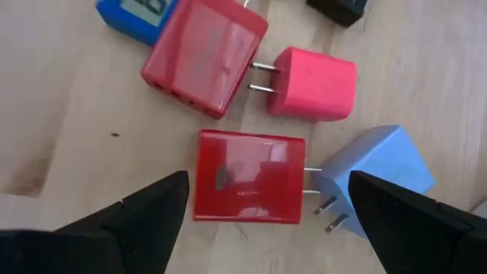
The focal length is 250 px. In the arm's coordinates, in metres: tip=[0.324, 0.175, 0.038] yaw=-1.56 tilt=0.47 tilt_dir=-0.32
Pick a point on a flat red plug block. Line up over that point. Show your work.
Flat red plug block: at (247, 176)
Spot straight below the gripper: (263, 178)
Error right in the image ≈ -0.007 m
Error up in the image ≈ 0.001 m
Image right, in the arm's axes = (cos(yaw), sin(yaw)) = (cos(-1.56), sin(-1.56)) = (0.011, -1.000)
Image up, in the arm's axes = (-sin(yaw), cos(yaw)) = (1.000, 0.011)
Move = error right × image right + error up × image up = -0.007 × (0.011, -1.000) + 0.001 × (1.000, 0.011) = (0.001, 0.007) m
New position = tip + move = (0.324, 0.175) + (0.001, 0.007) = (0.325, 0.182) m
Length of the move = √(0.001² + 0.007²) = 0.007 m
Lined up before the move (within 0.02 m)? 0.007 < 0.02, so yes
